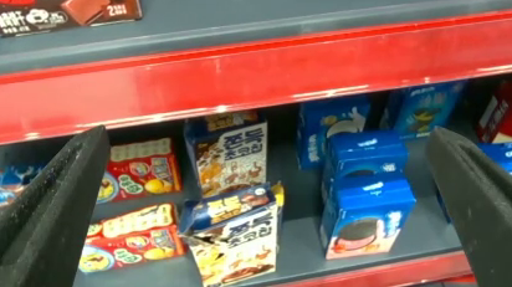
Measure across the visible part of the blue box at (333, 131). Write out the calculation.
True span ≈ 9.6 cm
Edges: (297, 136), (362, 128)
Span in pixels = √((362 - 297)² + (136 - 128)²) = 65 px
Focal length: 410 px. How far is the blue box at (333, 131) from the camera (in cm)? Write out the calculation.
Depth = focal length × true span / span in pixels = 410 × 9.6 / 65 = 60.6 cm
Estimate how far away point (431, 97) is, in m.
0.603
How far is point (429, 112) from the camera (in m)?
0.628
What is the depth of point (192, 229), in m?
0.427
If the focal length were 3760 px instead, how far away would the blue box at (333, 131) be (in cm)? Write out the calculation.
Depth = focal length × true span / span in pixels = 3760 × 9.6 / 65 = 555.3 cm
